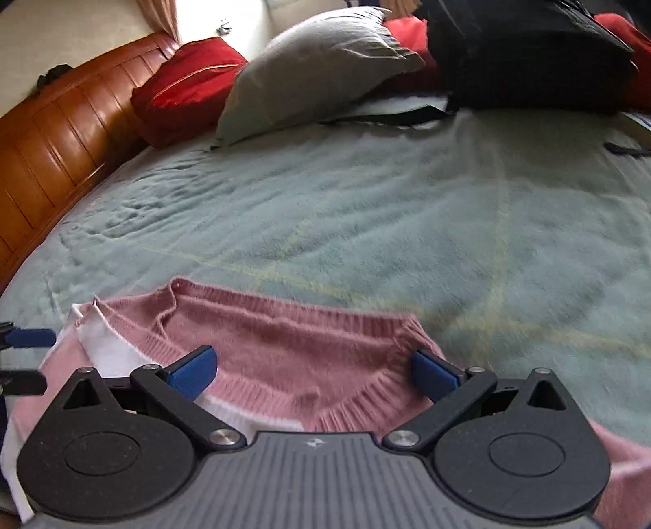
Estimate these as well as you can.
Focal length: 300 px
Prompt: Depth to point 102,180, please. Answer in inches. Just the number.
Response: 38.5

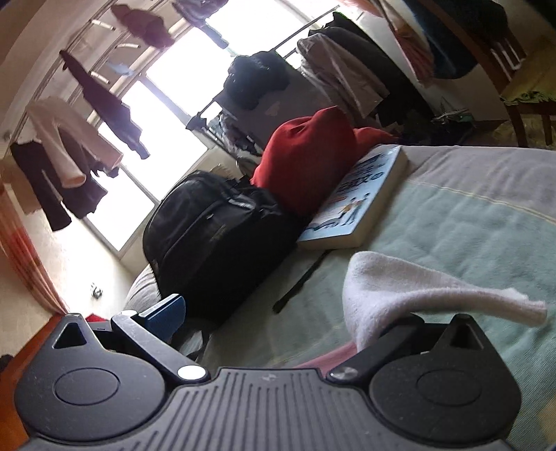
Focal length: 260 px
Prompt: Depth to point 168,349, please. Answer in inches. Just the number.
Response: 2.6

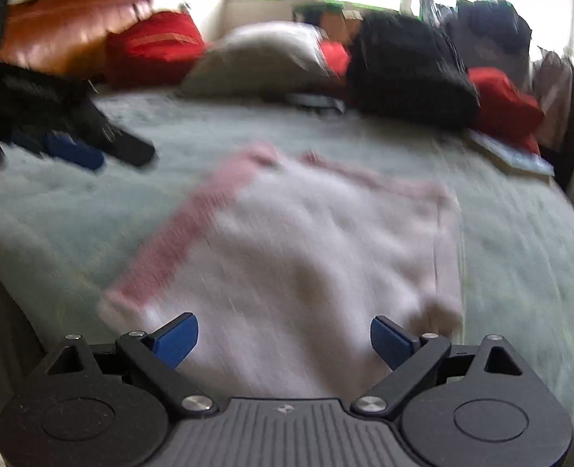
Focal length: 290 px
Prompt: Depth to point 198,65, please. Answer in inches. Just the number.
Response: 30.6

